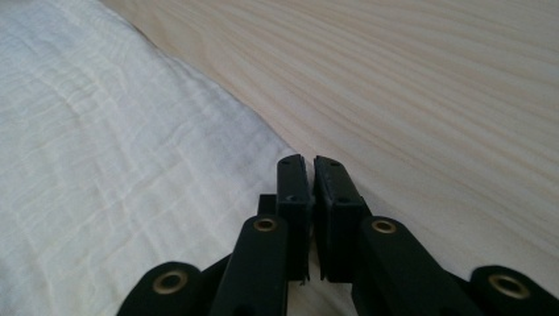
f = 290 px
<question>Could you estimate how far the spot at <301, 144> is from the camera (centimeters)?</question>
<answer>13.0 cm</answer>
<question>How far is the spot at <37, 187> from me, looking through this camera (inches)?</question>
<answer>5.2 in</answer>
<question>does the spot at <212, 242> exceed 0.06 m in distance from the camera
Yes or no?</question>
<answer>yes</answer>
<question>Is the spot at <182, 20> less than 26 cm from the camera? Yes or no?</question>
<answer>yes</answer>
